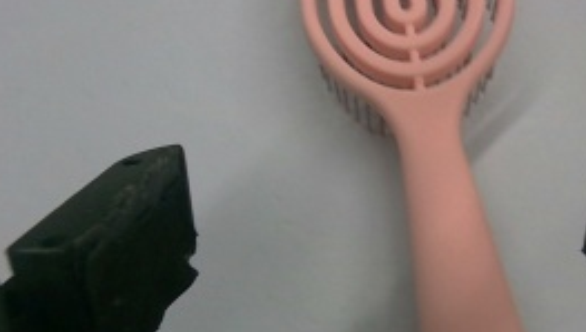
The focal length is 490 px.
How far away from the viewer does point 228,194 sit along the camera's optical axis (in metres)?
0.179

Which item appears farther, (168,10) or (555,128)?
(168,10)

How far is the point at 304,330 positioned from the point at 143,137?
97 mm

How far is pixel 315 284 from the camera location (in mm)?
159

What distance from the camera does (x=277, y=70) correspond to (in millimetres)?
202

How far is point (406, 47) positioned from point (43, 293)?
13.0 cm

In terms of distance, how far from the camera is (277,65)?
204 mm

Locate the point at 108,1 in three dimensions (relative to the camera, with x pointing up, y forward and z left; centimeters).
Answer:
(7.3, 23.2, 8.1)

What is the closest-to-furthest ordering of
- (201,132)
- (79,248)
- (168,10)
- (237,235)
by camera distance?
1. (79,248)
2. (237,235)
3. (201,132)
4. (168,10)

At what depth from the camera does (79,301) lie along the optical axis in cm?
7.0

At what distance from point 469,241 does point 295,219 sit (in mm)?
65

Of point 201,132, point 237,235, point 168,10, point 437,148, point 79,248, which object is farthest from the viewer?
point 168,10

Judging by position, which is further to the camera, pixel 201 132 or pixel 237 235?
pixel 201 132

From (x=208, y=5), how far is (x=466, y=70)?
122 mm

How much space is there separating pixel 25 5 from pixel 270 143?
5.33 inches

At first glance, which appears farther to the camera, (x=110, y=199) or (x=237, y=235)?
(x=237, y=235)

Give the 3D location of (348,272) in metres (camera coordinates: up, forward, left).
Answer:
(-0.036, 0.159, -0.019)

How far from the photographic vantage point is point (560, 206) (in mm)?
159

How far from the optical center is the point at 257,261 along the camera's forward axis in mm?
166

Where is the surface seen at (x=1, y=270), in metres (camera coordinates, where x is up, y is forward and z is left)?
(-0.036, 0.176, 0.098)

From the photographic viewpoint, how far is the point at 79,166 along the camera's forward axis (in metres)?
0.192

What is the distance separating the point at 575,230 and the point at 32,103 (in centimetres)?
21.2

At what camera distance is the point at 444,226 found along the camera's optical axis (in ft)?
0.428
